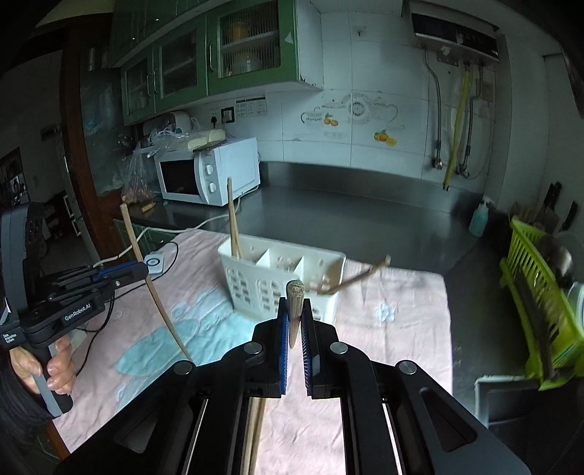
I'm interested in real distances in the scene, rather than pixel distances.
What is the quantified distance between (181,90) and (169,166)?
14.18 inches

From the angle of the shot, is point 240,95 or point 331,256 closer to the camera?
point 331,256

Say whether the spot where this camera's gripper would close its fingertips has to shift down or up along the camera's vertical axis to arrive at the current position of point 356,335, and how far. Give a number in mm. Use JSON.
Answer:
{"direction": "down", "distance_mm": 117}

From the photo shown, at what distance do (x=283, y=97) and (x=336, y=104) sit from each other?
25.1cm

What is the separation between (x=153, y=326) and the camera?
37.8 centimetres

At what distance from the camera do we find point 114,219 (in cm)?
102.1

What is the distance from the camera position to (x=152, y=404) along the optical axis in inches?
1.77

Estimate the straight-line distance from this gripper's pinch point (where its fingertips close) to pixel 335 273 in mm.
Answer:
210

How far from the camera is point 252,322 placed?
40.2 centimetres

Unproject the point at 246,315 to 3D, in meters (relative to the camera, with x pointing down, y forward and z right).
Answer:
(0.126, 0.409, -0.086)

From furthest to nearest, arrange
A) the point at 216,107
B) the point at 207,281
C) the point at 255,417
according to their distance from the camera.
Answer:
the point at 216,107
the point at 207,281
the point at 255,417

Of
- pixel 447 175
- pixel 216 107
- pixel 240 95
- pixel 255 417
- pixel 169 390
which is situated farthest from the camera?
pixel 216 107

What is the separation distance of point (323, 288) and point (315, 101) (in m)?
0.876

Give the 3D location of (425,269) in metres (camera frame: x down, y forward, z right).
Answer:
(0.056, 0.529, 0.363)

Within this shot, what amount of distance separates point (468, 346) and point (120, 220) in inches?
59.92

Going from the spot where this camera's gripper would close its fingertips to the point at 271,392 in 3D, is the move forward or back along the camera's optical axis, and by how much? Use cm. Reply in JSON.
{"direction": "back", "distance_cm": 6.5}

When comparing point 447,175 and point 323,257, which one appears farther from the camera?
point 447,175

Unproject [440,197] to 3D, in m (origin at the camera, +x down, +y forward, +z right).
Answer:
(-0.229, 0.824, 0.662)

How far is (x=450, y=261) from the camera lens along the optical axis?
1.805ft

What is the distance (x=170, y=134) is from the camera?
0.835 metres

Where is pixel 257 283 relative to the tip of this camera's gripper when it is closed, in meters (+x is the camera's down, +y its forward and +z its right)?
(0.017, 0.211, -0.052)

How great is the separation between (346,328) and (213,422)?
1.226 ft

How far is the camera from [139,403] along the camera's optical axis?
0.043 metres

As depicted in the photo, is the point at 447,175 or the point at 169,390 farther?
the point at 447,175

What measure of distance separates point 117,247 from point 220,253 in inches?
49.21

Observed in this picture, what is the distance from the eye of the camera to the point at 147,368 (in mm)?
301

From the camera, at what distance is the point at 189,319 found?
1.319 feet
